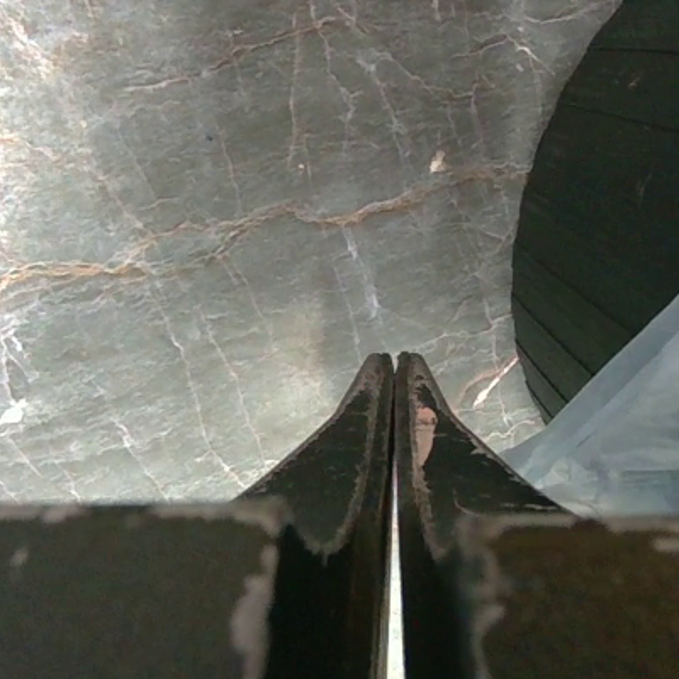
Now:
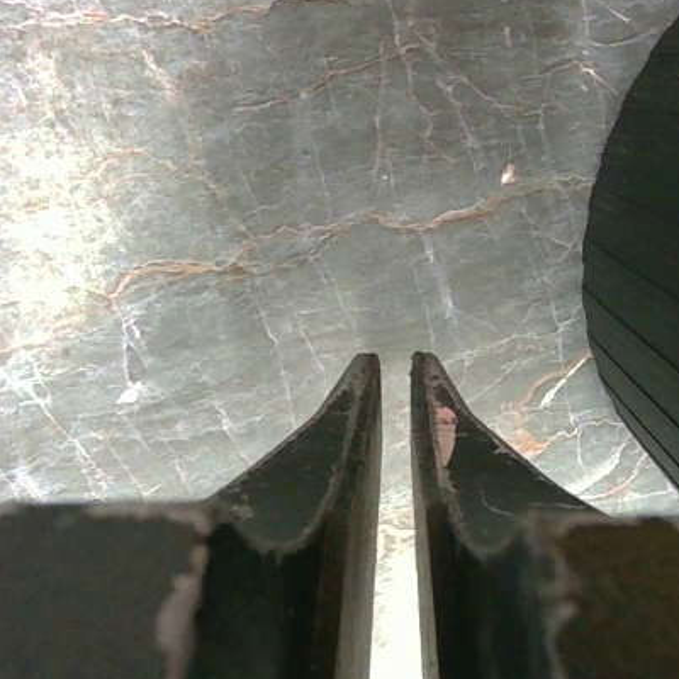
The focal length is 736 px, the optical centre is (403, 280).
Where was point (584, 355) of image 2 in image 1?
[516, 353]
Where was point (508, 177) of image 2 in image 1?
[437, 165]
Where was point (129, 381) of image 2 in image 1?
[12, 399]
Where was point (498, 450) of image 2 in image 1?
on the gripper
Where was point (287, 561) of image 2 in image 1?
on the gripper
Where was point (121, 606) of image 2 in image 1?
on the gripper
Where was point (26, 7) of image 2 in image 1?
out of view
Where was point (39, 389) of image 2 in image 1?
out of view
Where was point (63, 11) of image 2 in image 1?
out of view
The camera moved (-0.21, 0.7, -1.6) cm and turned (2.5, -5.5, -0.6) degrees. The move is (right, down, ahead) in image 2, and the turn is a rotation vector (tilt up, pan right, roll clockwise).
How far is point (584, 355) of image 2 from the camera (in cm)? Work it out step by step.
Same point in image 1: (516, 353)
Lens distortion: small
Corrected for the turn = (516, 353) rotated by (-2.5, 5.5, 0.6) degrees = (589, 389)
Shift in y = 389 - 355 = 34 px
Pixels from centre = 389 - 280 = 109 px
Depth = (focal length * move down - pixels from centre * move ahead) / shift = (736 * 0.7 - 109 * (-1.6)) / 34 = (515.2 - (-174.4)) / 34 = 689.6 / 34 = 20.3 cm
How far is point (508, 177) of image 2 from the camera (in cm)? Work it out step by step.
Same point in image 1: (437, 165)
Lens distortion: small
Corrected for the turn = (437, 165) rotated by (-2.5, 5.5, 0.6) degrees = (509, 198)
Shift in y = 198 - 177 = 21 px
Pixels from centre = 198 - 280 = -82 px
Depth = (focal length * move down - pixels from centre * move ahead) / shift = (736 * 0.7 - (-82) * (-1.6)) / 21 = (515.2 - 131.2) / 21 = 384 / 21 = 18.3 cm
